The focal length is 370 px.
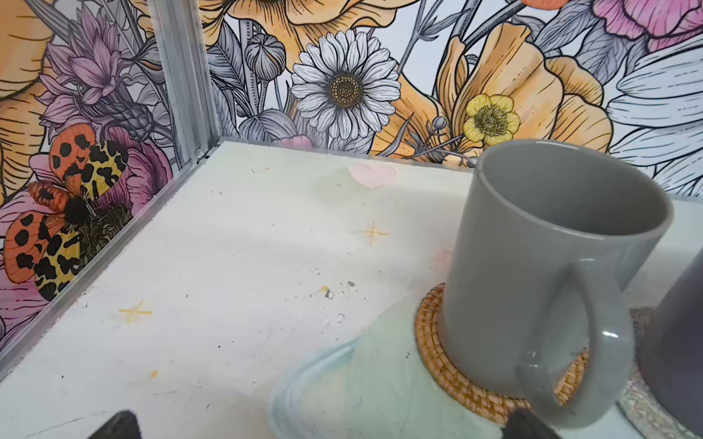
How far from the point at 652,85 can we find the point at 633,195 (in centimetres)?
27.8

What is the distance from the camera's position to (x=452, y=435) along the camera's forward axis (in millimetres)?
207

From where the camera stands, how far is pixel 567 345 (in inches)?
7.61

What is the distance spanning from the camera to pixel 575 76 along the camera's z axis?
0.39 meters

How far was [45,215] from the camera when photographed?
0.960 feet

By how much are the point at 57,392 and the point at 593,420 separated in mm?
274

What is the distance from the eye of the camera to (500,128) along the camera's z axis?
0.44m

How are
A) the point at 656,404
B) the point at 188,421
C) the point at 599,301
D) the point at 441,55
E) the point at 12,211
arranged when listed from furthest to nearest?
the point at 441,55 > the point at 12,211 > the point at 656,404 > the point at 188,421 > the point at 599,301

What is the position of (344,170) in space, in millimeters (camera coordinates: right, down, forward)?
(-10, -50, 412)

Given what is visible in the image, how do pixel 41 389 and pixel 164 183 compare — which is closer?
pixel 41 389

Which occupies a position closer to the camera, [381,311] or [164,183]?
[381,311]

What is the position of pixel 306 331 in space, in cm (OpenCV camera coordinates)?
(-3.2, 7.1, 25.2)

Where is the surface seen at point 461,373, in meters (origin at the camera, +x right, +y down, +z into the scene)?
(0.064, 0.086, 0.227)

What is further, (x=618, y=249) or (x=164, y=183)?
(x=164, y=183)

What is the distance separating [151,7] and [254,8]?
0.11m

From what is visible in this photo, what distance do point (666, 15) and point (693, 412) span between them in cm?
31.8

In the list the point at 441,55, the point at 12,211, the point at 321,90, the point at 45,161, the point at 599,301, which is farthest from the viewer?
the point at 321,90

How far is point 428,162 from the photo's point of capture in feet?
1.56

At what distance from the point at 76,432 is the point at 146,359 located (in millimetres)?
48

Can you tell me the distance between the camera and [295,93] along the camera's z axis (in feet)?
1.50

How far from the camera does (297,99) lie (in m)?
0.46

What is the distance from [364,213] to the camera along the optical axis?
0.35m

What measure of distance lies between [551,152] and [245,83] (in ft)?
1.21
